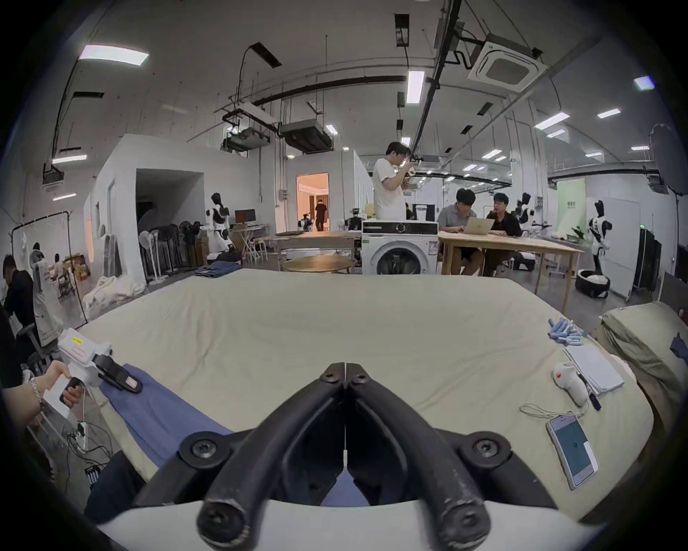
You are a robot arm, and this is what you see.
Depth to pixel (253, 354), please. Answer in a sentence.
Looking through the camera, pixel (253, 354) is about 437 mm away.
I need to know which is nearer the camera, pixel (405, 153) or pixel (291, 279). Answer in a sentence.
When pixel (405, 153) and pixel (291, 279) are compared by distance to the camera, the closer is pixel (291, 279).
In this image, which is closer: pixel (235, 342) or pixel (208, 374)? Answer in a sentence.
Comparing pixel (235, 342) with pixel (208, 374), the nearer to the camera is pixel (208, 374).
